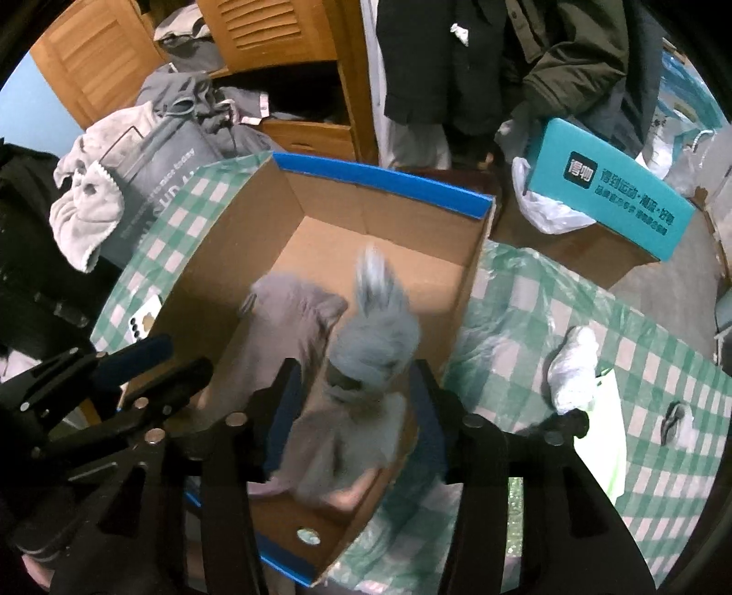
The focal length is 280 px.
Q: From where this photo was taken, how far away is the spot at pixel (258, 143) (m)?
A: 0.769 metres
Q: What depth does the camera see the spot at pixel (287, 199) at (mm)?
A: 315 millimetres
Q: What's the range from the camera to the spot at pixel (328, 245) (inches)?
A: 13.1 inches
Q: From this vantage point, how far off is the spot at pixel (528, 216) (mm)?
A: 397 millimetres
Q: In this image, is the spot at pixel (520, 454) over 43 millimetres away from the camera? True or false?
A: True
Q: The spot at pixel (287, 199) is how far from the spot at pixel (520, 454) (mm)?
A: 325 millimetres
